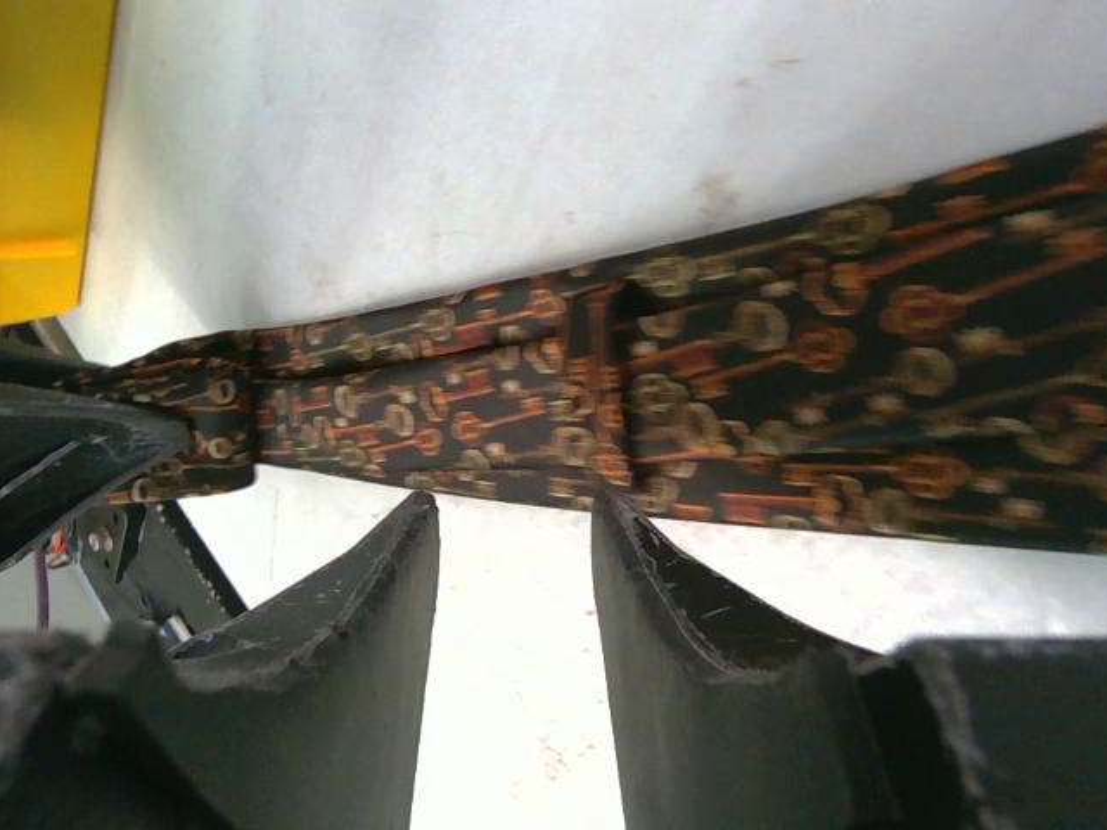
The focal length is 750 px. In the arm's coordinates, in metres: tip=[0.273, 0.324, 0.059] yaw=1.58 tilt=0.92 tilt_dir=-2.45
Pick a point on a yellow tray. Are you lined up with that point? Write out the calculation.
Yellow tray: pixel (21, 51)
Where the gripper would land if lowered vertically: (611, 465)
Offset right in the picture ~ -0.248 m
Offset up in the picture ~ 0.128 m
Picture right, in the arm's axes = (cos(yaw), sin(yaw)) = (cos(1.58), sin(1.58)) = (-0.009, 1.000)
Picture up, in the arm's axes = (-sin(yaw), cos(yaw)) = (-1.000, -0.009)
Move = offset right * picture right + offset up * picture up = -0.248 * (-0.009, 1.000) + 0.128 * (-1.000, -0.009) = (-0.126, -0.249) m
Target = tip + move = (0.273, 0.324) + (-0.126, -0.249) = (0.147, 0.075) m
Length of the move = sqrt((-0.126)**2 + (-0.249)**2) = 0.279 m
Lined up (within 0.02 m)? 0.279 >= 0.02, so no
